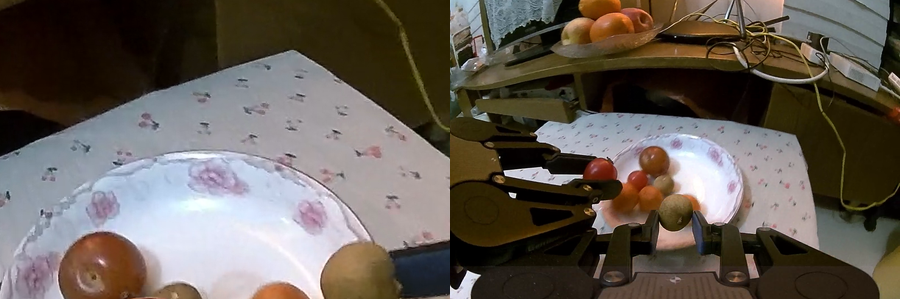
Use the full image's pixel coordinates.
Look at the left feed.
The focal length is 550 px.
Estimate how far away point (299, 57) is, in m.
0.420
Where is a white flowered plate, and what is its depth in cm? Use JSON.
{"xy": [214, 189], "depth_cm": 30.2}
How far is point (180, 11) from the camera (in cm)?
42.1
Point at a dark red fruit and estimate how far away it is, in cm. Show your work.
Position in the image: (102, 273)
Edges: (61, 291), (140, 251)
Apparent size = sqrt((140 - 61)^2 + (291 - 251)^2) = 89 px
True size ≈ 4.1 cm
Distance from the camera = focal length * true size / apparent size = 550 * 4.1 / 89 = 25.3 cm
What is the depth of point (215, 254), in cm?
28.8
